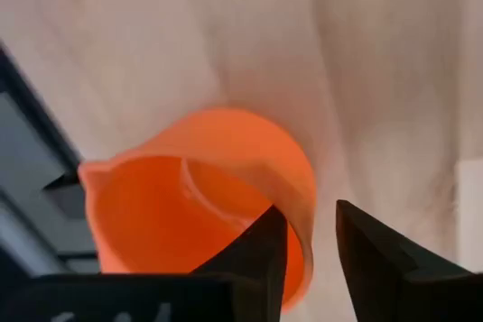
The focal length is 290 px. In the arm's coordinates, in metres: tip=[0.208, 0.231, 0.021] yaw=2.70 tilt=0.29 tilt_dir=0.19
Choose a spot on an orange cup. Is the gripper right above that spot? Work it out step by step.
Orange cup: pixel (199, 196)
Spot straight below the gripper: (313, 212)
Offset right in the image ≈ -0.064 m
Offset up in the image ≈ -0.022 m (measured parallel to the ground, though from here the point appears above the landing spot)
Image right, in the arm's axes = (cos(yaw), sin(yaw)) = (cos(2.70), sin(2.70)) = (-0.904, 0.427)
Image up, in the arm's axes = (-sin(yaw), cos(yaw)) = (-0.427, -0.904)
Move = offset right * image right + offset up * image up = -0.064 * (-0.904, 0.427) + (-0.022) * (-0.427, -0.904) = (0.067, -0.007) m
Goal = tip + move = (0.208, 0.231) + (0.067, -0.007) = (0.275, 0.224) m
Distance to move = sqrt(0.067^2 + (-0.007)^2) = 0.067 m
Lined up (within 0.02 m)? 0.067 >= 0.02, so no
